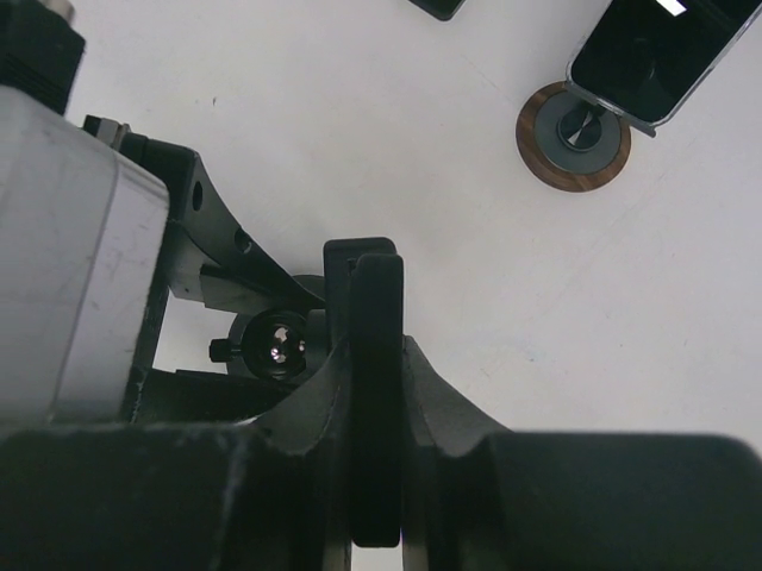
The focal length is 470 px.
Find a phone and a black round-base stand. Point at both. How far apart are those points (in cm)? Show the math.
Phone: at (649, 52), depth ≈ 27.8 cm
Black round-base stand: at (573, 142), depth ≈ 36.6 cm
Gap in the image plane ≈ 2.8 cm
Depth gap = 36.6 - 27.8 = 8.8 cm
Total distance = sqrt(gap in the image plane^2 + depth gap^2) = sqrt(2.8^2 + 8.8^2) = 9.2 cm
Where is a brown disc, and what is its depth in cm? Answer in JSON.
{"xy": [545, 171], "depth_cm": 36.5}
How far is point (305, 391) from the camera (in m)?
0.097
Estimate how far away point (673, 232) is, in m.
0.371
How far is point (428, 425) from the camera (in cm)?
7.9
